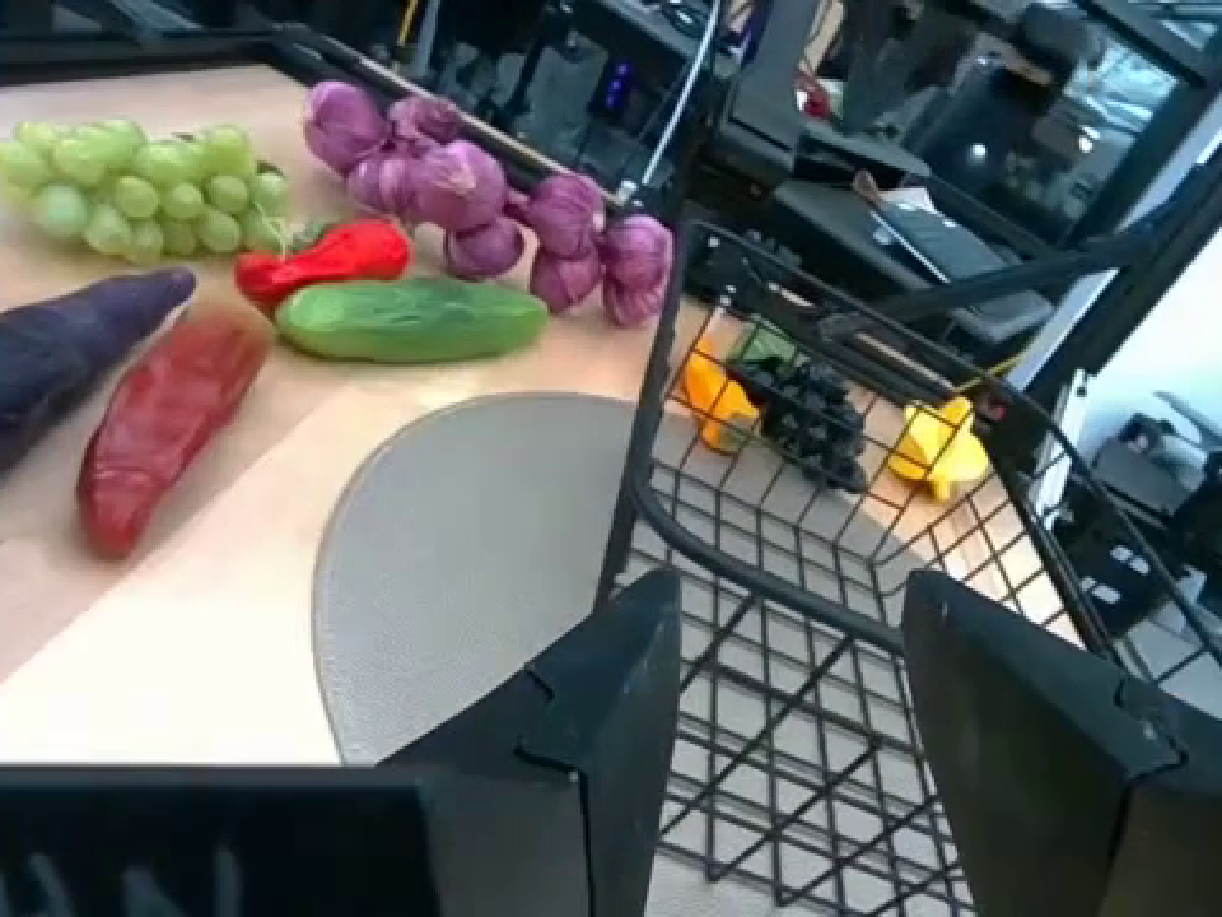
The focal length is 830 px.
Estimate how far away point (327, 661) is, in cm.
26.7
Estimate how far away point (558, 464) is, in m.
0.458
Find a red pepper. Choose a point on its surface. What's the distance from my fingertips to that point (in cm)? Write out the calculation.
Where the fingertips would meet: at (784, 606), depth ≈ 11.0 cm
Red pepper: at (182, 385), depth ≈ 29.2 cm
Ahead = object depth - fingertip depth = 29.2 - 11.0 = 18.2 cm
Right of the fingertips ≈ -19.8 cm
Down from the fingertips ≈ -4.6 cm
Distance = √(ahead² + right² + down²) = √(18.2² + (-19.8)² + (-4.6)²) = 27.3 cm
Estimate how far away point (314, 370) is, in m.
0.401
